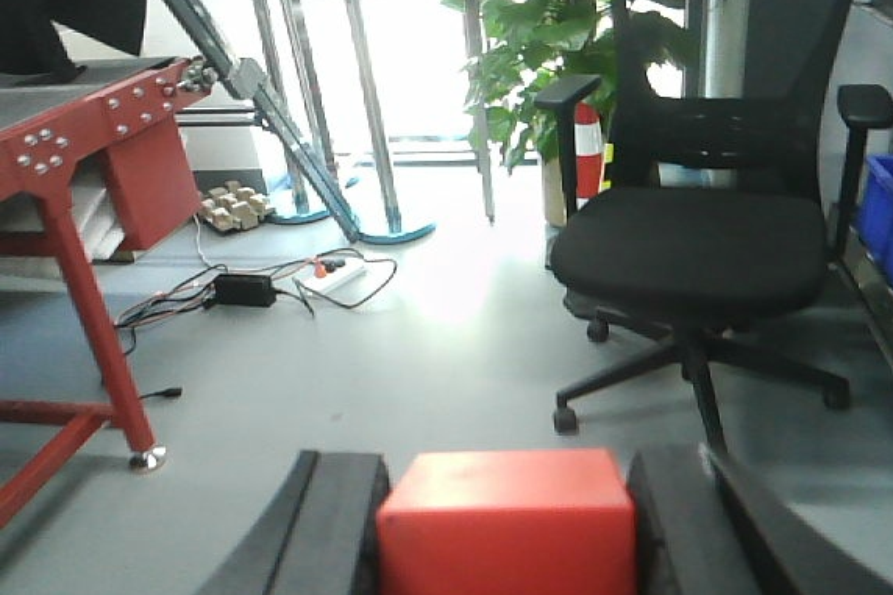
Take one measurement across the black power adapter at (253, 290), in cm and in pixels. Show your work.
Real size ≈ 18.2 cm
Endpoints: (215, 289), (276, 292)
Apparent size = √((276 - 215)² + (292 - 289)²) = 61 px
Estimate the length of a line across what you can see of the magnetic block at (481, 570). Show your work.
Real size ≈ 3.0 cm
Endpoints: (380, 572), (636, 568)
Apparent size = √((636 - 380)² + (572 - 568)²) = 256 px
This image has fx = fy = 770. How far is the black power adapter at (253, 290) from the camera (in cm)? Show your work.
Depth = focal length · real size / apparent size = 770 · 18.2 / 61 = 229.7 cm
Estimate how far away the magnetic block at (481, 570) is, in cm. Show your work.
Depth = focal length · real size / apparent size = 770 · 3.0 / 256 = 9.0 cm
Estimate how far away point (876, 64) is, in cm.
165.7
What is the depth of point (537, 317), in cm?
204.8
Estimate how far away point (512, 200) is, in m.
2.767
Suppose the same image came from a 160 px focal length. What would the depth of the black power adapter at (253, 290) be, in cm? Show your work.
Depth = focal length · real size / apparent size = 160 · 18.2 / 61 = 47.7 cm
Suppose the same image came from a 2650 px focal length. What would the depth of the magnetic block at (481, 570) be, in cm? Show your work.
Depth = focal length · real size / apparent size = 2650 · 3.0 / 256 = 31.1 cm
